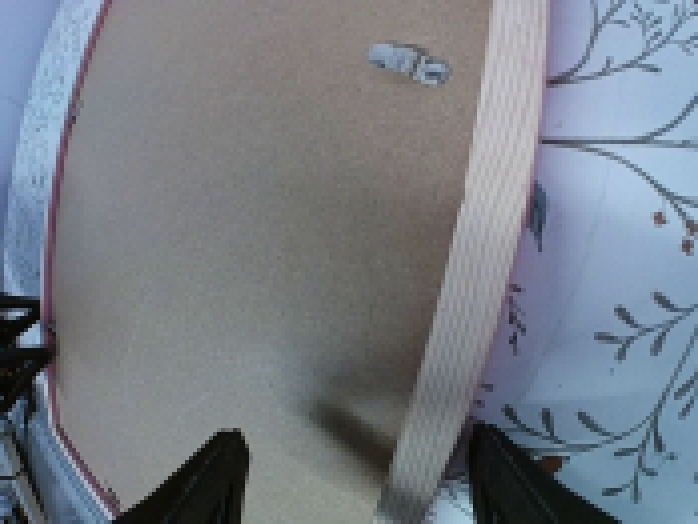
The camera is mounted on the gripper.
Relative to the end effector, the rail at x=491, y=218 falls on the right.
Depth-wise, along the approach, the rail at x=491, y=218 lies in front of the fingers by 2.2 cm.
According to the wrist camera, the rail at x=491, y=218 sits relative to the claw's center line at 5.9 cm up.
